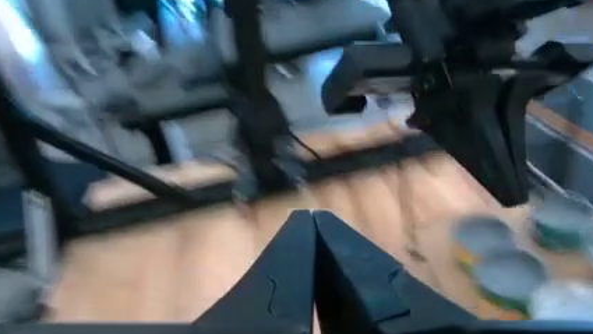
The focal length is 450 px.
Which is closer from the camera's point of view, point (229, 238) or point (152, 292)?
point (152, 292)

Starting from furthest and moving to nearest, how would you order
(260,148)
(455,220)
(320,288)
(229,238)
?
(260,148) > (229,238) > (455,220) > (320,288)

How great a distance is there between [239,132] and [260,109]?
0.056 meters

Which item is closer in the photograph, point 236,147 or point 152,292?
point 152,292

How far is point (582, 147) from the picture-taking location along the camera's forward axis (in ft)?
7.191

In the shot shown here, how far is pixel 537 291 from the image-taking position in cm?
40.1

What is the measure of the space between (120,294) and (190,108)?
56.5 cm

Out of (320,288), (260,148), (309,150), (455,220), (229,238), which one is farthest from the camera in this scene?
(309,150)

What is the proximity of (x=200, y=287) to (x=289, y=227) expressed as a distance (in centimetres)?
56.2

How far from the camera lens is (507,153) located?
0.277 meters

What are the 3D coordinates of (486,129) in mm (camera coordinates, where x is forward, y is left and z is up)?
(273, -111, 22)

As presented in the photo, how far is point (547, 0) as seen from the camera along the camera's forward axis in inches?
9.57

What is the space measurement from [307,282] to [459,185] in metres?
0.687

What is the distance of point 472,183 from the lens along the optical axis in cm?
70.7

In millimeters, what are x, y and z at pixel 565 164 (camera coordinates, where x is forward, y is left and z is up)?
(2114, -1213, 14)

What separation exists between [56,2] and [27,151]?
315.4 centimetres

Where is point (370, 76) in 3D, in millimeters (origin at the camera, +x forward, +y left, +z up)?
(252, -40, 50)

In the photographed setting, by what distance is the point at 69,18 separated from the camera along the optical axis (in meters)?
3.261

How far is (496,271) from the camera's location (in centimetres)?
42.4

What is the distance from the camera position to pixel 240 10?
1.901 ft

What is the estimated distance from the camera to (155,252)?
703 millimetres

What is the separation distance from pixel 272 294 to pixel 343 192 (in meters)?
0.688

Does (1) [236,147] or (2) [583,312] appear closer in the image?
(2) [583,312]
